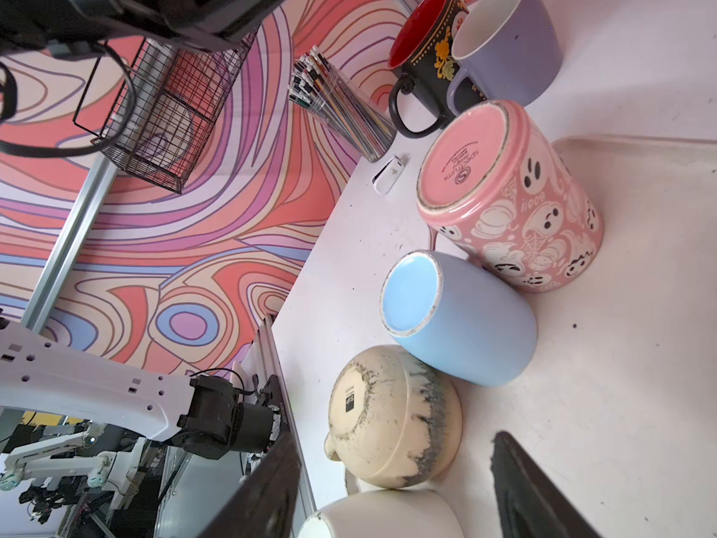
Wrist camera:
To avoid a collision with the black mug at 423,58, should the gripper sidestep left or right?
Answer:
left
Based on this camera view, which vertical direction (up or down) moves the gripper away from the lilac mug at 507,48?
Answer:
down
Horizontally, is the lilac mug at 507,48 to the left or right of the gripper in the frame?
Answer:
right
